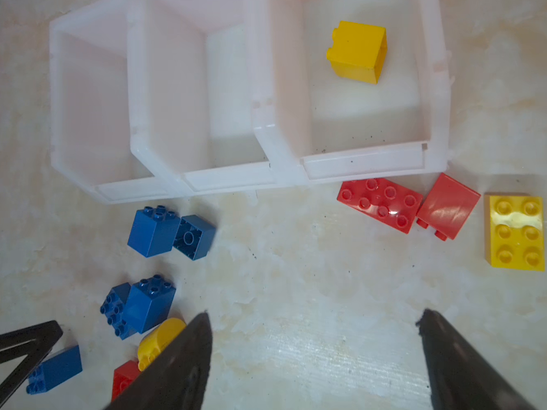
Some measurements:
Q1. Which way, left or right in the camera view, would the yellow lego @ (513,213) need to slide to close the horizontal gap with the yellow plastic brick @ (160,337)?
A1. left

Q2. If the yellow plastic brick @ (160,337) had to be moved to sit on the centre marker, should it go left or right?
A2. right

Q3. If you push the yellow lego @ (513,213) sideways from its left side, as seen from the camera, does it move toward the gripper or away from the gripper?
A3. away from the gripper

